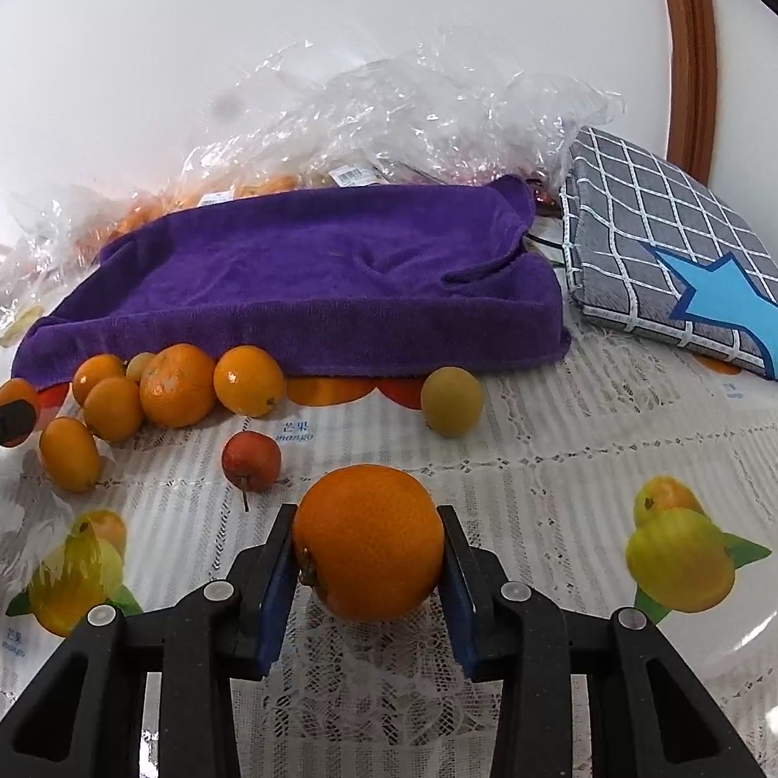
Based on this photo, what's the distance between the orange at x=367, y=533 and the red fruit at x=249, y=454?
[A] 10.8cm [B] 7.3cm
B
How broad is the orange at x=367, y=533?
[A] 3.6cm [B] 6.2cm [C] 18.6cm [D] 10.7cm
A
